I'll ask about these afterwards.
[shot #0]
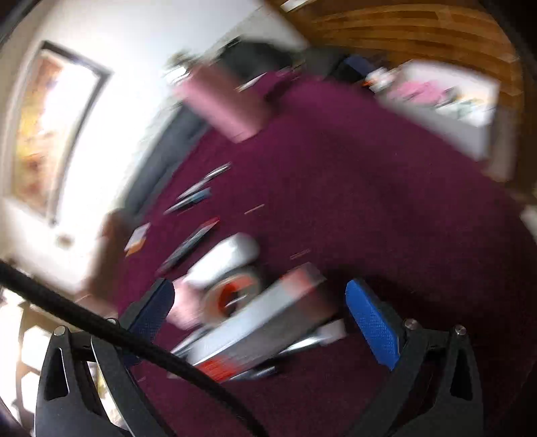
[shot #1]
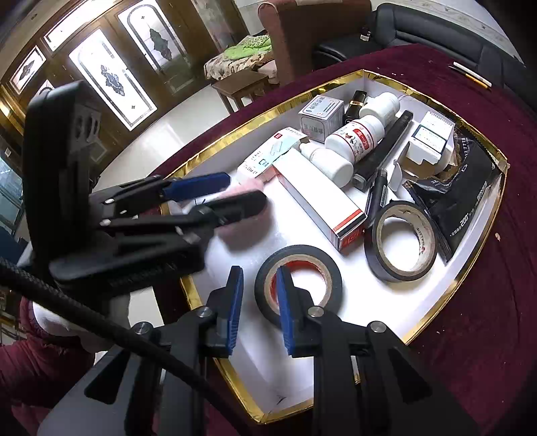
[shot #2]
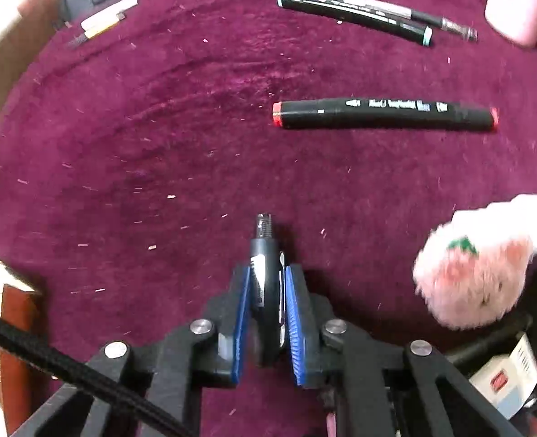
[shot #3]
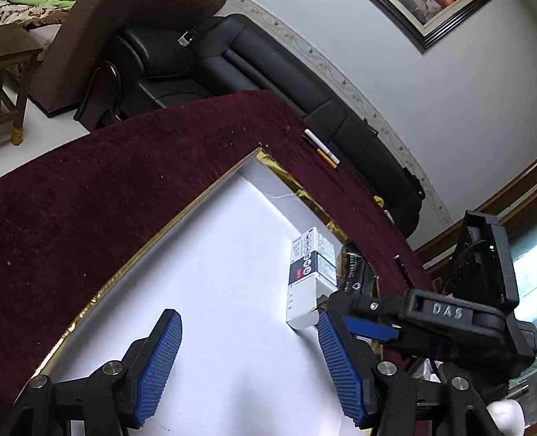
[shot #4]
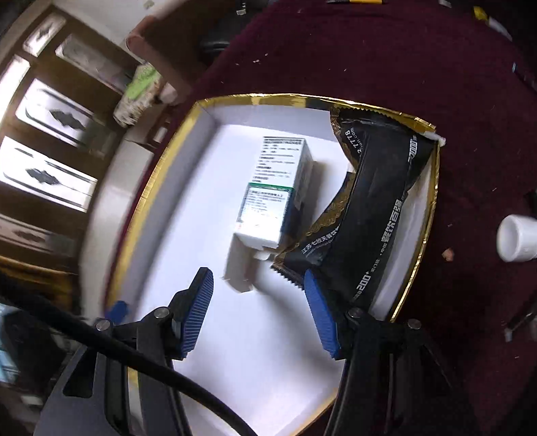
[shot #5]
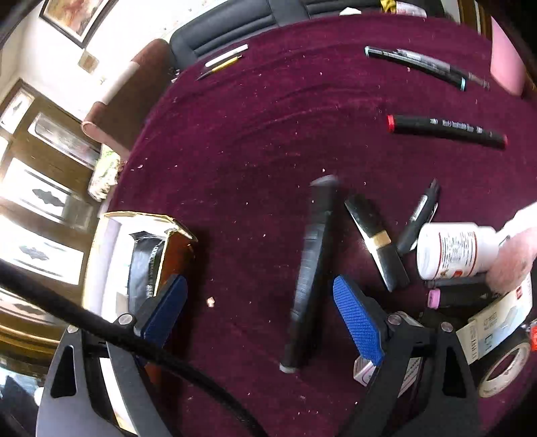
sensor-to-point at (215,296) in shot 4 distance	16.5 cm.
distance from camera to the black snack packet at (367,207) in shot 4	9.5 cm.
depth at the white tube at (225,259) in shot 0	17.1 cm.
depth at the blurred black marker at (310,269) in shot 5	13.3 cm.
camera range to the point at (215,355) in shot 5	15.7 cm.
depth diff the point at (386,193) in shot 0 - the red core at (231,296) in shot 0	-5.2 cm.
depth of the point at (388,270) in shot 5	11.0 cm.
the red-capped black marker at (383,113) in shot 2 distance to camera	14.1 cm.
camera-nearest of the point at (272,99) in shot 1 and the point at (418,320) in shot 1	The point at (418,320) in shot 1.
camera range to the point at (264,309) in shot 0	10.2 cm.
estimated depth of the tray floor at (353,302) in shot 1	12.6 cm.
